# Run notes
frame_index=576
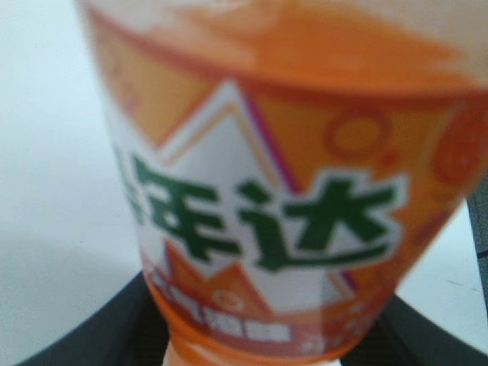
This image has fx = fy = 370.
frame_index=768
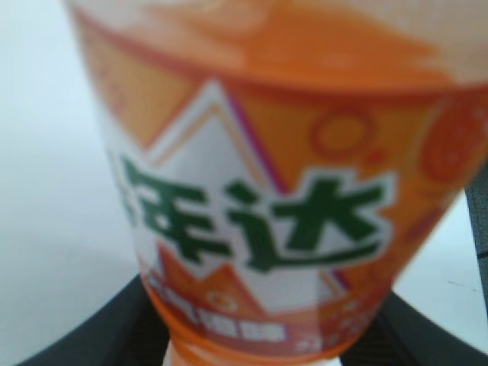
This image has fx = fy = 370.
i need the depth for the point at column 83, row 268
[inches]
7.2 inches
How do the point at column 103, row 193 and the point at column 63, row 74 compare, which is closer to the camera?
the point at column 103, row 193
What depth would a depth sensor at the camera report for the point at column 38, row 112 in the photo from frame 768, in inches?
9.7 inches
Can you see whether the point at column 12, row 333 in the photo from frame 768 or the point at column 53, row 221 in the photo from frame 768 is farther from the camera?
the point at column 53, row 221 in the photo from frame 768
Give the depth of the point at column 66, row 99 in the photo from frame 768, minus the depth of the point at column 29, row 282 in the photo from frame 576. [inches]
3.0 inches
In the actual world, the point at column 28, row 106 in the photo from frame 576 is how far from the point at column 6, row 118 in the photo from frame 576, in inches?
0.6 inches
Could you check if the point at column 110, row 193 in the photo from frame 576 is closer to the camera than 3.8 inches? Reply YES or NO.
NO
